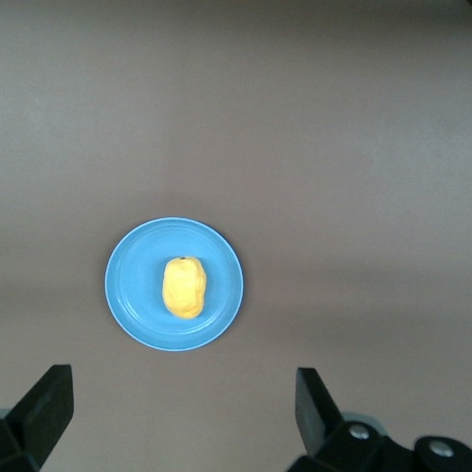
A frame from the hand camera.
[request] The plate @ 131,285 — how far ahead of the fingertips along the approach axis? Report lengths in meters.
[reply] 0.395 m along the approach axis.
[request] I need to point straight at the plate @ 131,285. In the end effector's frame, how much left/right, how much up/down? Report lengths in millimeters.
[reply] Move the gripper 106 mm left and 57 mm down.
